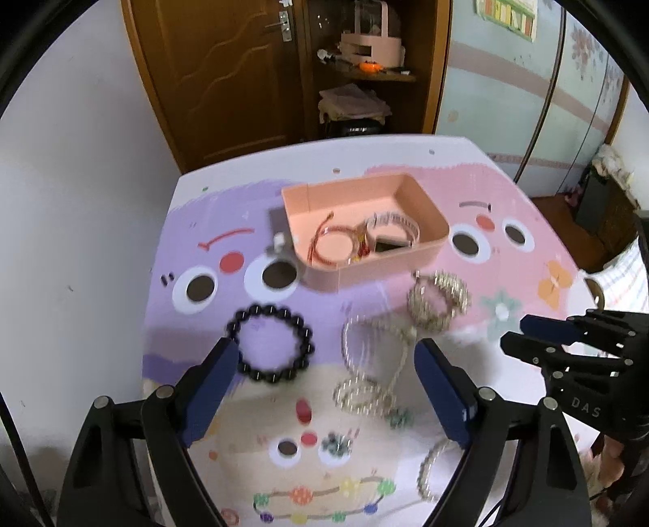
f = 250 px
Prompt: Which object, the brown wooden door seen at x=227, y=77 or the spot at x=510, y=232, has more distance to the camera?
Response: brown wooden door seen at x=227, y=77

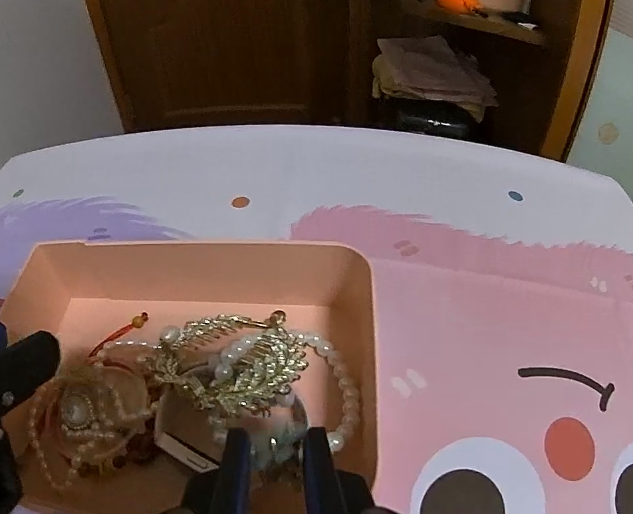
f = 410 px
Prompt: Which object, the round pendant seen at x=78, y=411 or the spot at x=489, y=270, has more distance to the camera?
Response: spot at x=489, y=270

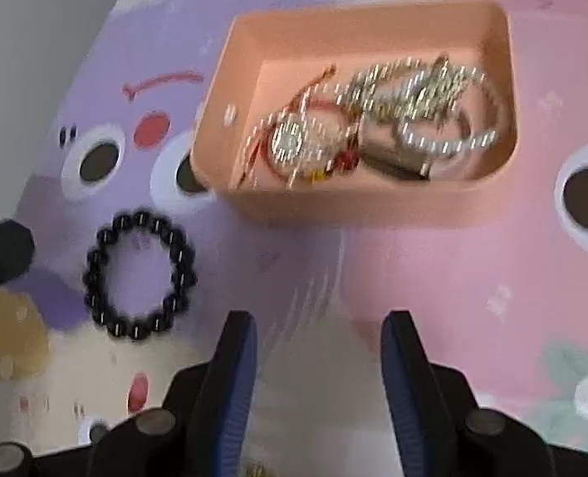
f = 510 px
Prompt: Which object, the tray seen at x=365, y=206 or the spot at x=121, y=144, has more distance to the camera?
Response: spot at x=121, y=144

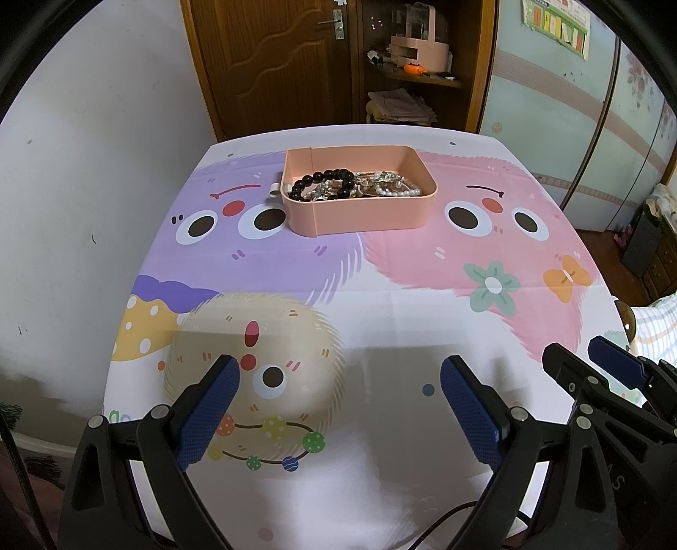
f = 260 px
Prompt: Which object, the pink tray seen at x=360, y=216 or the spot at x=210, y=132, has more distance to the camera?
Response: spot at x=210, y=132

